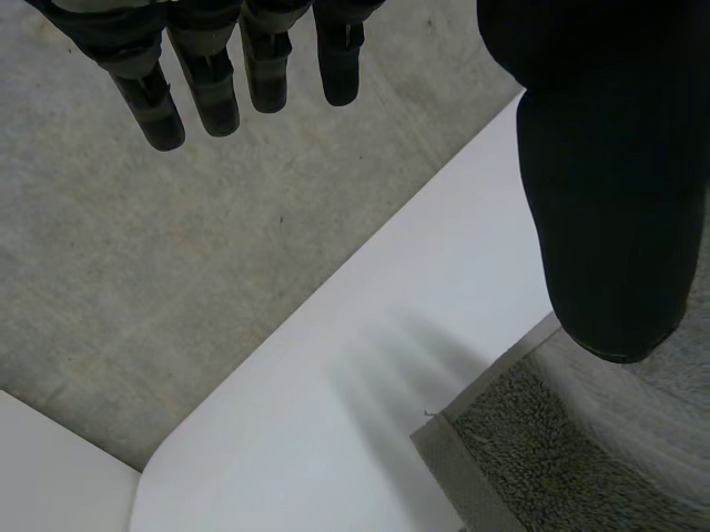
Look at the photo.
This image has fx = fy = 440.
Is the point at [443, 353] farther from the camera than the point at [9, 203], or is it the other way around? the point at [9, 203]
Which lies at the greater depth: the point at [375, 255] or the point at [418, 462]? the point at [375, 255]
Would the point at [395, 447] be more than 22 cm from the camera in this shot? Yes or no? yes
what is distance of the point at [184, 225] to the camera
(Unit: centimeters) 51.3 cm
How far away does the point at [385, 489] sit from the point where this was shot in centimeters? 26.2 cm
